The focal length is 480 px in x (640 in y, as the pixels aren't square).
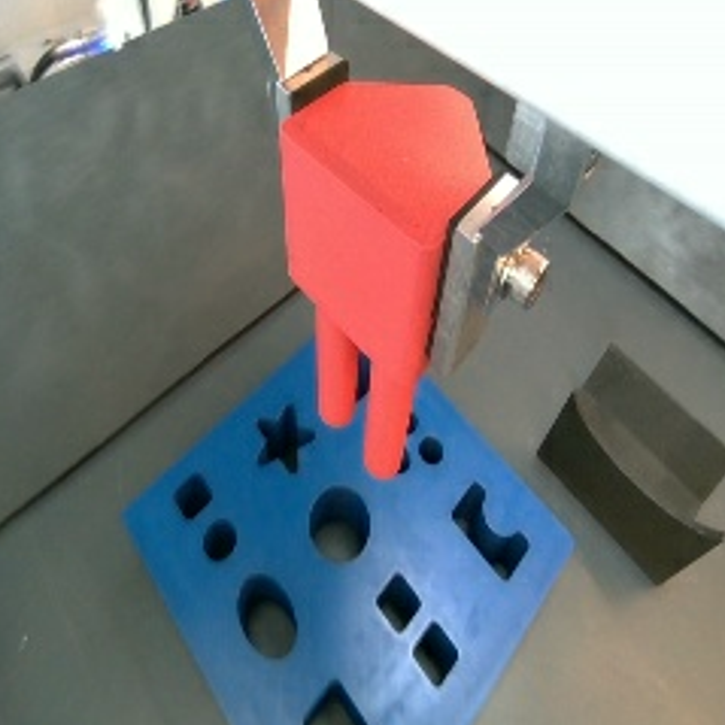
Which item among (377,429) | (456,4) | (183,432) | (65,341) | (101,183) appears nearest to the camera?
(456,4)

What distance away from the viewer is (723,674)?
1.159 ft

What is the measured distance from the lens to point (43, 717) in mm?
305

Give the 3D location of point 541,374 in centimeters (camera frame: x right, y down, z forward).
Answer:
(17.4, 0.9, 46.6)

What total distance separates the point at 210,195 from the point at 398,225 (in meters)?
0.437

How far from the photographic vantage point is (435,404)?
38.1 centimetres

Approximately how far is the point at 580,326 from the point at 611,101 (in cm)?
47.0

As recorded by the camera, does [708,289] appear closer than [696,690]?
No

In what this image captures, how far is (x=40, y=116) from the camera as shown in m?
0.492

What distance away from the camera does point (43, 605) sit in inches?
13.22

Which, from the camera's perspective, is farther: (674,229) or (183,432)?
(674,229)

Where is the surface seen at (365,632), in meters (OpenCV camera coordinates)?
(0.002, 0.128, 0.299)

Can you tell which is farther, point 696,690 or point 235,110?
point 235,110

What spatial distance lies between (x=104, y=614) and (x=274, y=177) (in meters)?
0.356

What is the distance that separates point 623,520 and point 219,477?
0.314m

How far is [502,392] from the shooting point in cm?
45.2

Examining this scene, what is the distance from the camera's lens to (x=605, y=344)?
48.9cm

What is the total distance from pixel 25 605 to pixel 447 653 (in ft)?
0.992

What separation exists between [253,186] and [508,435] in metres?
0.326

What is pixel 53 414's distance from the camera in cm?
40.3

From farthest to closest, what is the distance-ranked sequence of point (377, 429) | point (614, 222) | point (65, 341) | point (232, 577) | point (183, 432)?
point (614, 222), point (65, 341), point (183, 432), point (232, 577), point (377, 429)

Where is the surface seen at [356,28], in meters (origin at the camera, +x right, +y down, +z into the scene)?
(-0.007, -0.293, 0.554)

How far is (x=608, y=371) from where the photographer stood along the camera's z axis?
0.444 metres
